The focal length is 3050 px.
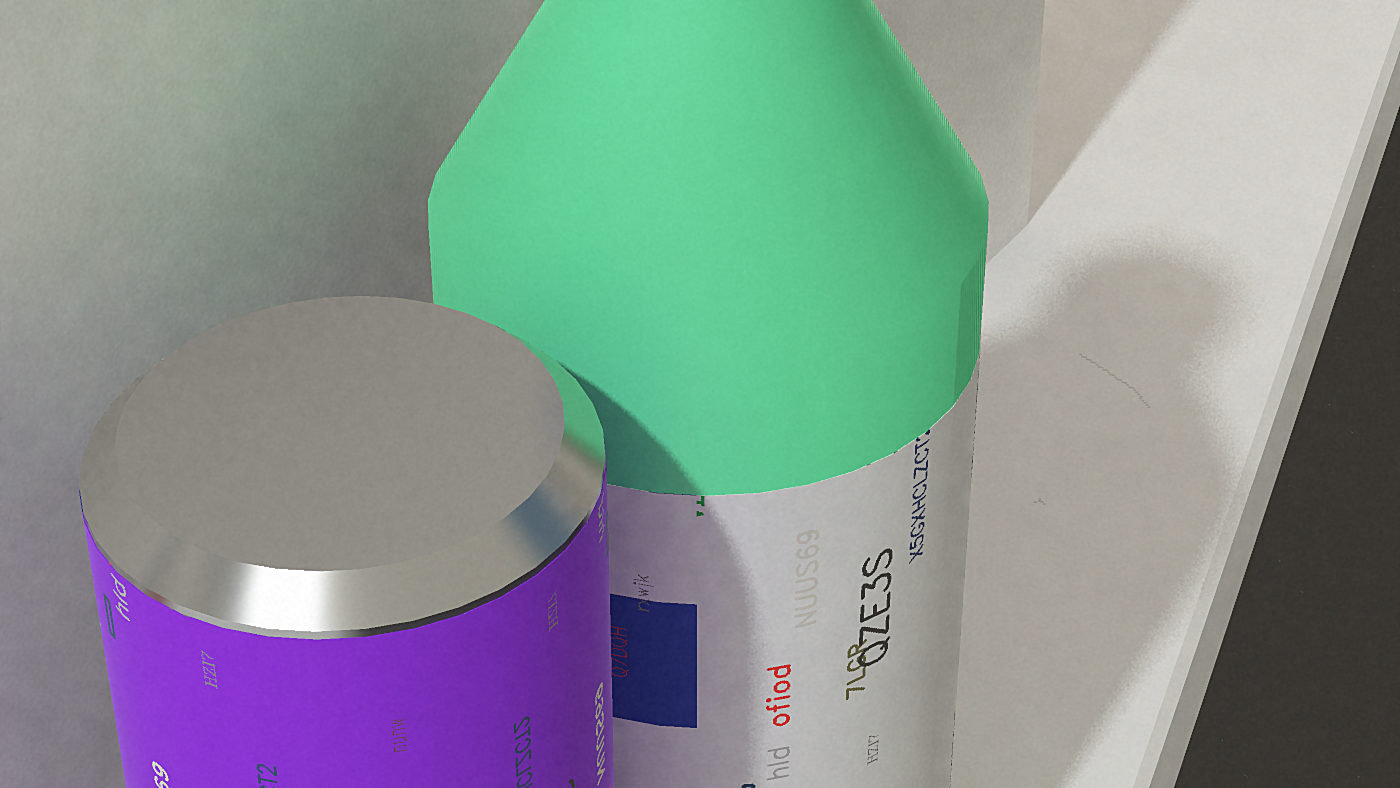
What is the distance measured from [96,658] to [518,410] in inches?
3.49

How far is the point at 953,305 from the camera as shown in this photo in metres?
0.344

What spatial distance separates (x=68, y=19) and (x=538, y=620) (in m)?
0.085

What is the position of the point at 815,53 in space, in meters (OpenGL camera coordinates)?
(0.013, 0.037, -0.330)

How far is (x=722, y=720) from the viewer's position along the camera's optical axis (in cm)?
36.2

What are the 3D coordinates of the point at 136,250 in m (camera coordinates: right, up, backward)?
(-0.065, 0.016, -0.350)

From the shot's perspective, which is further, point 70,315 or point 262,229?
point 262,229

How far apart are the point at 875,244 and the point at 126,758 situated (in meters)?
0.098

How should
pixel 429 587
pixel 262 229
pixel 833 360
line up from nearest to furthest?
pixel 429 587 → pixel 833 360 → pixel 262 229

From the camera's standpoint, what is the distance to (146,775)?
31.3 cm

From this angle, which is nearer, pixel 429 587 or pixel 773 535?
pixel 429 587

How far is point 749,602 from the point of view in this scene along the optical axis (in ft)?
1.153

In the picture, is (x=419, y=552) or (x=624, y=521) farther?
(x=624, y=521)

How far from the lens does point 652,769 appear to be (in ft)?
1.207

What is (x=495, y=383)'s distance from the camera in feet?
1.023

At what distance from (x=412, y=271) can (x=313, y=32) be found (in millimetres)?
46

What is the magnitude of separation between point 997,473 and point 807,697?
15.7cm

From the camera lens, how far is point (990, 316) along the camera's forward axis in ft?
1.804

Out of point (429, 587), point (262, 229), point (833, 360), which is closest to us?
point (429, 587)

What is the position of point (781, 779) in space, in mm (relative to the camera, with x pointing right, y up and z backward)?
(10, -47, -370)

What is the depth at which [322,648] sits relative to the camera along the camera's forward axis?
0.289 meters

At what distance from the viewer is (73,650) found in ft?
1.201

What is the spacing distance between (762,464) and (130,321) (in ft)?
0.250
